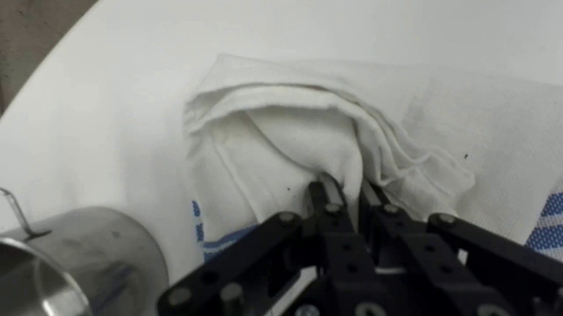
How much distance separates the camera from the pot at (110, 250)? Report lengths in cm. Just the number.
16.1
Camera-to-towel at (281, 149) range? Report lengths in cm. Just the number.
17.1
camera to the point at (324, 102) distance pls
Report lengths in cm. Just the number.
16.0
